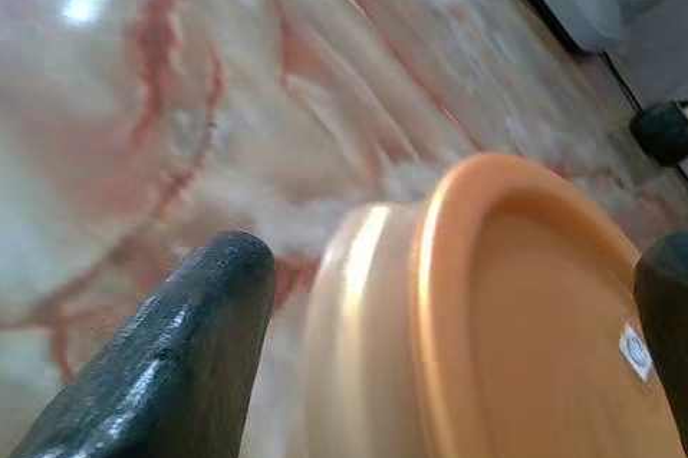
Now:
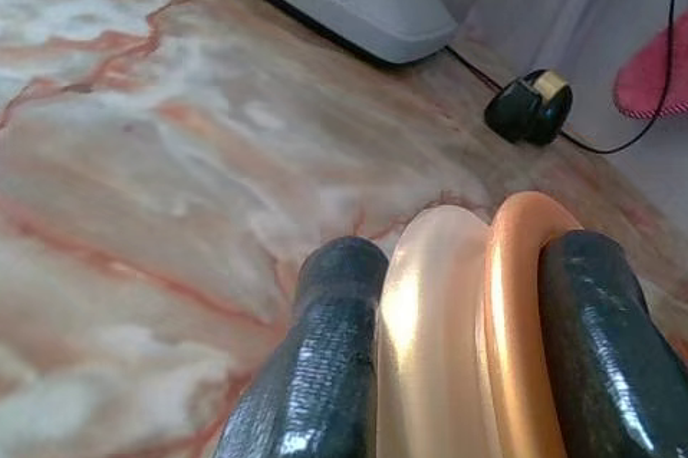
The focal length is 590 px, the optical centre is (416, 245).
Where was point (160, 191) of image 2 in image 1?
[457, 70]
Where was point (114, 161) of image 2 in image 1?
[431, 34]
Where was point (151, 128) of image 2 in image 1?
[447, 21]
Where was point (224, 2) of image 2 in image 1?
out of view
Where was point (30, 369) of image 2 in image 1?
[413, 153]
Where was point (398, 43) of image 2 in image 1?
[593, 31]
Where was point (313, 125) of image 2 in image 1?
[533, 70]
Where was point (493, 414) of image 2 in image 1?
moved
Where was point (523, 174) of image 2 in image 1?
[651, 180]
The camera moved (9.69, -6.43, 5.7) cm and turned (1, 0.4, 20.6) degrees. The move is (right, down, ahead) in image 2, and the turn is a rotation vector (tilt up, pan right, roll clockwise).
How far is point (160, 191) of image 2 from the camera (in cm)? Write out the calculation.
In image 1: (457, 70)
Lens distortion: small
Without the rotation = (457, 70) rotated by (-1, -0.4, -20.6) degrees = (391, 78)
Parallax in x = 391 - 160 = 231 px
Pixels from centre = 391 - 416 = -25 px
Depth = (focal length × move right - pixels from centre × move ahead) / parallax = (590 × 9.69 - (-25) × 5.7) / 231 = (5717.1 - (-142.5)) / 231 = 5859.6 / 231 = 25.4 cm
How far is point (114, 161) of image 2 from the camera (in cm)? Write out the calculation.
In image 1: (431, 34)
Lens distortion: small
Without the rotation = (431, 34) rotated by (-1, -0.4, -20.6) degrees = (354, 54)
Parallax in x = 354 - 114 = 240 px
Pixels from centre = 354 - 416 = -62 px
Depth = (focal length × move right - pixels from centre × move ahead) / parallax = (590 × 9.69 - (-62) × 5.7) / 240 = (5717.1 - (-353.4)) / 240 = 6070.5 / 240 = 25.3 cm
